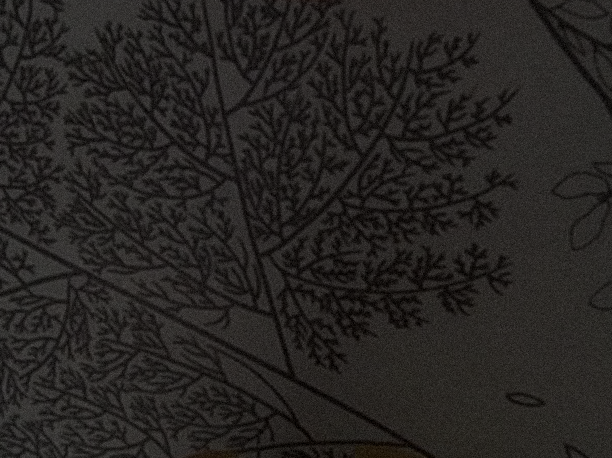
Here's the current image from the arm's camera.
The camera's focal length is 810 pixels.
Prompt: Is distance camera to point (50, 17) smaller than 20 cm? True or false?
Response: true

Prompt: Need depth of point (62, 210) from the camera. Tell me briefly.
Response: Looking through the camera, point (62, 210) is about 10 cm away.

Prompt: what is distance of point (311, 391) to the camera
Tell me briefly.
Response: The distance from the camera to point (311, 391) is 10 cm.

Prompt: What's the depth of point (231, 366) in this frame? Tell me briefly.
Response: The camera is separated from point (231, 366) by 10 cm.

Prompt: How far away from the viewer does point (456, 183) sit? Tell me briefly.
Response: The depth of point (456, 183) is 8 cm.

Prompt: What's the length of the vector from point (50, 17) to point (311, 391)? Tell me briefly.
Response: From point (50, 17) to point (311, 391) it is 5 cm.

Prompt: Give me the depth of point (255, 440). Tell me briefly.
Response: The range from the camera to point (255, 440) is 10 cm.

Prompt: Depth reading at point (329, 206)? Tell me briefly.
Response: The depth of point (329, 206) is 9 cm.

